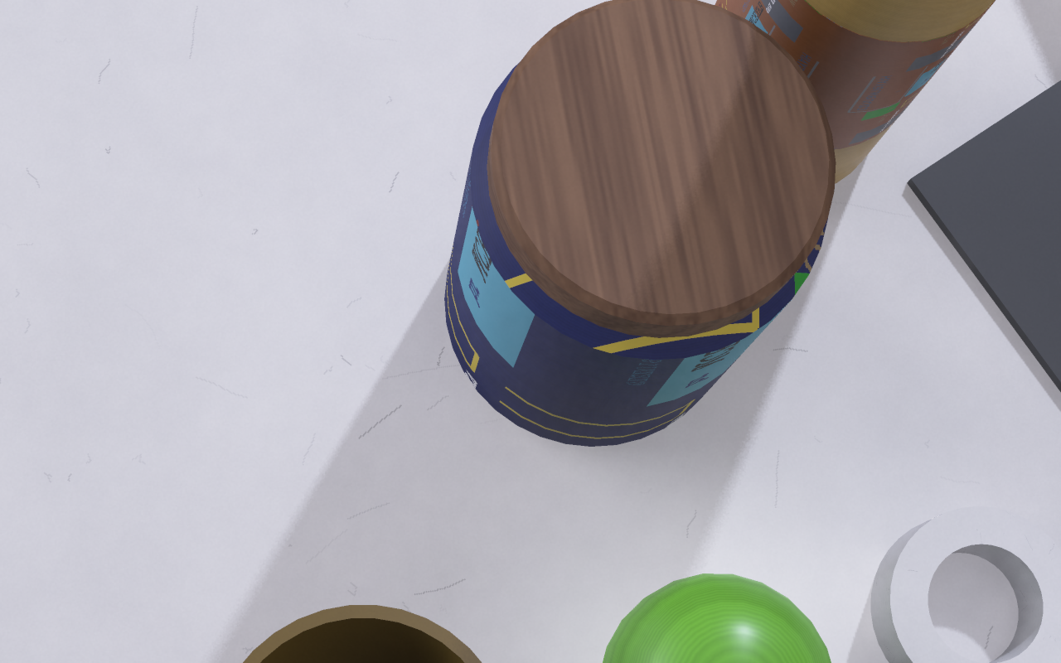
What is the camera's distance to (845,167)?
1.730ft

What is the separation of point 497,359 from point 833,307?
0.390 feet

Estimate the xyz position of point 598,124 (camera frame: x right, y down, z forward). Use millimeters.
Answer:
(15, -45, 399)

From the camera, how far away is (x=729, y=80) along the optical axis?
15.91 inches

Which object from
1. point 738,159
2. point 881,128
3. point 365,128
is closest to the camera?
point 738,159

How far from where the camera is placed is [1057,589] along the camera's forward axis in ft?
1.65

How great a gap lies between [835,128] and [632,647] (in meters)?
0.14

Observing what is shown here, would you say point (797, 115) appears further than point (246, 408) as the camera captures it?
No

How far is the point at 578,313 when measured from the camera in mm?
400

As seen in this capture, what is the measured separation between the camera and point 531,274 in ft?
1.31

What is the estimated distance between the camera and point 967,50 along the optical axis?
1.832 ft

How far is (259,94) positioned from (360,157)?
35 millimetres

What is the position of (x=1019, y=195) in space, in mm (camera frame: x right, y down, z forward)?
(144, -40, 544)

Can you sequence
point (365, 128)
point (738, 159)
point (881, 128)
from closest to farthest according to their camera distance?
point (738, 159) → point (881, 128) → point (365, 128)

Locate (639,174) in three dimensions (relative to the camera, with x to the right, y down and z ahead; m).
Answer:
(0.023, -0.034, 0.397)

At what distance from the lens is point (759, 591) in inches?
18.44

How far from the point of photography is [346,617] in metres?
0.41

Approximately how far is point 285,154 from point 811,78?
0.16 m

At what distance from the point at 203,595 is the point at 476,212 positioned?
0.15 metres

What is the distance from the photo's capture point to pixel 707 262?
0.39m

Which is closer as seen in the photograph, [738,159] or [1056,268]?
[738,159]

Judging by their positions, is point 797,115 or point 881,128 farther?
point 881,128

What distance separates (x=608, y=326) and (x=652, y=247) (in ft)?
0.07
